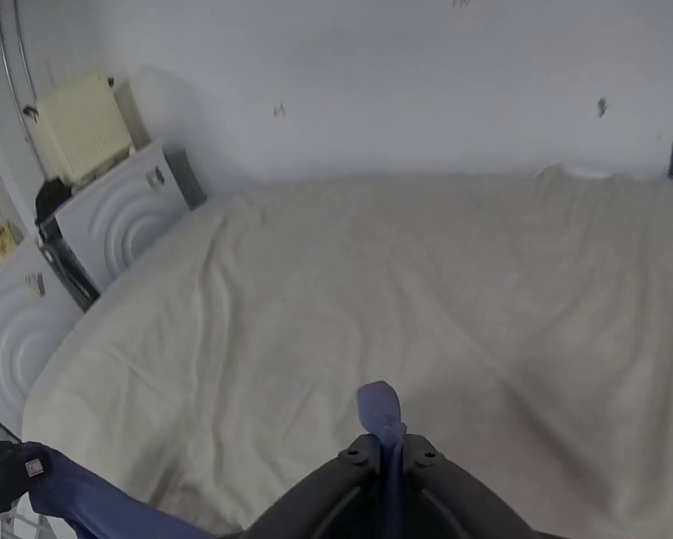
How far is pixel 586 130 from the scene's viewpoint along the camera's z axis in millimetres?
596

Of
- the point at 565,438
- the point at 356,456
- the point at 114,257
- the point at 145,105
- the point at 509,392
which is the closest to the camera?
the point at 356,456

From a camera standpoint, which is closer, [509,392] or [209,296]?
[509,392]

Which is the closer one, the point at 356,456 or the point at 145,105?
the point at 356,456

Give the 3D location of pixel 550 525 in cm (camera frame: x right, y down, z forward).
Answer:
(17.5, 21.8, 16.7)

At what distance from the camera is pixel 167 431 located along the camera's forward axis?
40.0cm

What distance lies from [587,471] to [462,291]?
287 mm

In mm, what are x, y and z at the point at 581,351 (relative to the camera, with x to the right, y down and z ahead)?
(279, 91, 282)

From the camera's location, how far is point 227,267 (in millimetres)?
716

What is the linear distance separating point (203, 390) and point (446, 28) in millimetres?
937

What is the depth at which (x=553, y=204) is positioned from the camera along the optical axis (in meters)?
0.53

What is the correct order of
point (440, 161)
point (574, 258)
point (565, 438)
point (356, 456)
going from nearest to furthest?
point (356, 456)
point (565, 438)
point (574, 258)
point (440, 161)

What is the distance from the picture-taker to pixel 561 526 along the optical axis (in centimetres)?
16.1

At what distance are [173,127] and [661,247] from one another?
1.75 m

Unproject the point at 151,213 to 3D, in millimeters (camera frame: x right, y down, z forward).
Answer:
(-798, -246, 1225)

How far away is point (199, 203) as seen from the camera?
1531 mm

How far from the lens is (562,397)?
0.25m

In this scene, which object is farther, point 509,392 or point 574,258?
point 574,258

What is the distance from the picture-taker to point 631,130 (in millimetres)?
521

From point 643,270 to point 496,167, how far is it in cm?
54.5

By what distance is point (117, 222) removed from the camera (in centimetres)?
108.9

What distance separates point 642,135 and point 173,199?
5.574 feet

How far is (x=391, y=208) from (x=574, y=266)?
1.334 feet
